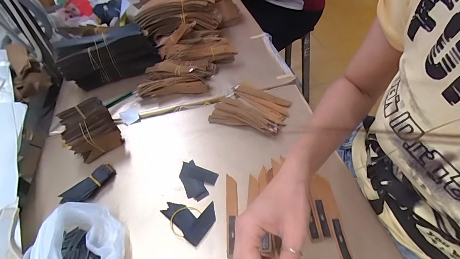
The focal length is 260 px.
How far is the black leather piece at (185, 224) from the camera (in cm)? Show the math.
Opposite edges: (160, 211), (214, 211)
Actual span ≈ 8.2 cm
Span in pixels = 214 − 160 = 54 px
Distance from the camera = focal length × actual span / span in pixels = 260 × 8.2 / 54 = 39.5 cm
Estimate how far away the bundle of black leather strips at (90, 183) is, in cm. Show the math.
Opposite edges: (60, 203), (112, 166)
Actual span ≈ 10.6 cm
Span in pixels = √((112 − 60)² + (203 − 166)²) = 64 px
Distance from the camera = focal length × actual span / span in pixels = 260 × 10.6 / 64 = 43.1 cm
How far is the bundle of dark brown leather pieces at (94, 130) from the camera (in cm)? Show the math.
Opposite edges: (72, 107), (99, 157)
Actual span ≈ 10.7 cm
Span in pixels = √((99 − 72)² + (157 − 107)²) = 57 px
Distance from the camera = focal length × actual span / span in pixels = 260 × 10.7 / 57 = 48.8 cm
